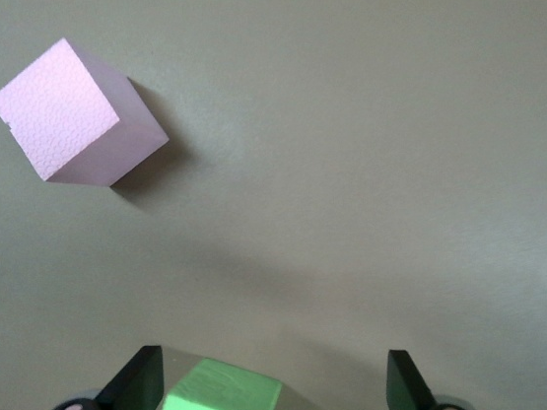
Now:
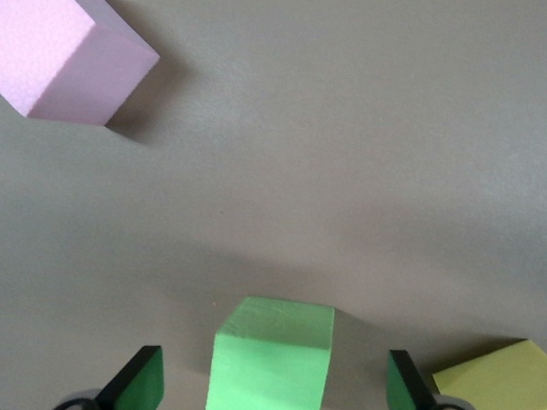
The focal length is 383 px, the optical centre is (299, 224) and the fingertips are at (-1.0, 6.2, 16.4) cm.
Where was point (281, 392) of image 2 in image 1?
out of view
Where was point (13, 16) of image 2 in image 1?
[55, 102]
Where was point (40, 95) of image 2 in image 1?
[61, 166]
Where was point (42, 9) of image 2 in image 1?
[80, 101]
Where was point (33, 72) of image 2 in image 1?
[59, 147]
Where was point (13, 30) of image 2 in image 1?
[52, 112]
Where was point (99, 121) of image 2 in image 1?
[105, 183]
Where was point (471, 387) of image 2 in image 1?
out of view
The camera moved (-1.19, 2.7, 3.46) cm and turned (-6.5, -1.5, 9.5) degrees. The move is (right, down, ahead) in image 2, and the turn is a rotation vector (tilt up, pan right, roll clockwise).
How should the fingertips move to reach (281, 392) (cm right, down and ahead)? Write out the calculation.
In image 1: out of view, so can't triangulate
Depth ≈ 19.2 cm
Right of the camera = (x − centre x) × depth / focal length = (281 − 299) × 19.2 / 383 = -0.9 cm
Down from the camera = (y − centre y) × depth / focal length = (392 − 224) × 19.2 / 383 = 8.4 cm
Offset = (right, down, depth) − fingertips = (-0.9, 8.4, 19.2) − (-1.0, 6.2, 16.4) = (0.1, 2.2, 2.8) cm
Between the fingers? no
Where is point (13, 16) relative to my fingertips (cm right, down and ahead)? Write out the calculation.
In image 1: (55, 102)
Lens distortion: small
Corrected for the turn = (55, 102) rotated by (6.5, 1.5, -9.5) degrees = (39, 98)
Parallax in y = 98 − 16 = 82 px
Pixels from centre = 98 − 224 = -126 px
Depth = (focal length × move down − pixels from centre × move ahead) / parallax = (383 × 2.7 − (-126) × 3.46) / 82 = (1034.1 − (-435.96)) / 82 = 1470.06 / 82 = 17.9 cm
Right of the camera ≈ -13.5 cm
Down from the camera ≈ -9.8 cm
Offset = (right, down, depth) − fingertips = (-13.5, -9.8, 17.9) − (-1.0, 6.2, 16.4) = (-12.5, -16.0, 1.5) cm
Between the fingers? no
